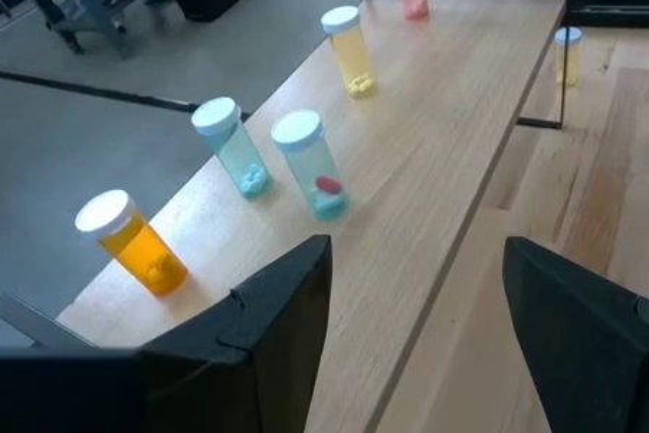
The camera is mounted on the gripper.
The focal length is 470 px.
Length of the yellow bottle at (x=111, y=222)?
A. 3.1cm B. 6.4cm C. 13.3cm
B.
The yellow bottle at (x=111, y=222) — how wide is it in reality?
2.3cm.
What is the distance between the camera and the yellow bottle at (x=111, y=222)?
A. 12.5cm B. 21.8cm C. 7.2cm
B.
